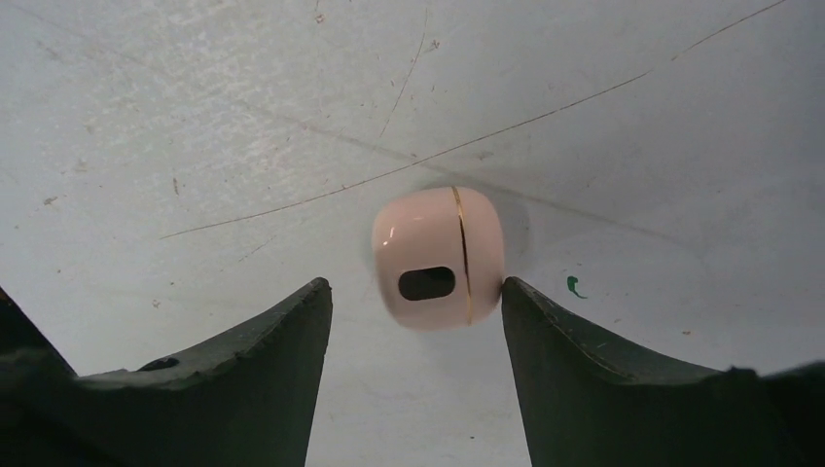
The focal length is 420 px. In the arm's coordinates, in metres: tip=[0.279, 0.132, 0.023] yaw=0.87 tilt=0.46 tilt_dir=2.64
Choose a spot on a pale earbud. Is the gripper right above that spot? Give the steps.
Pale earbud: pixel (437, 229)
Going straight down, the gripper lands at: (413, 284)
Gap right in the image ≈ 0.008 m
Gap up in the image ≈ 0.024 m
Image right, in the arm's axes = (cos(yaw), sin(yaw)) = (cos(0.87), sin(0.87)) = (0.645, 0.764)
Image up, in the arm's axes = (-sin(yaw), cos(yaw)) = (-0.764, 0.645)
Move = gap right · image right + gap up · image up = 0.008 · (0.645, 0.764) + 0.024 · (-0.764, 0.645) = (-0.013, 0.022) m
New position = tip + move = (0.279, 0.132) + (-0.013, 0.022) = (0.266, 0.154) m
Distance to move = √((-0.013)² + 0.022²) = 0.026 m
Lined up (within 0.02 m)? 0.026 ≥ 0.02, so no
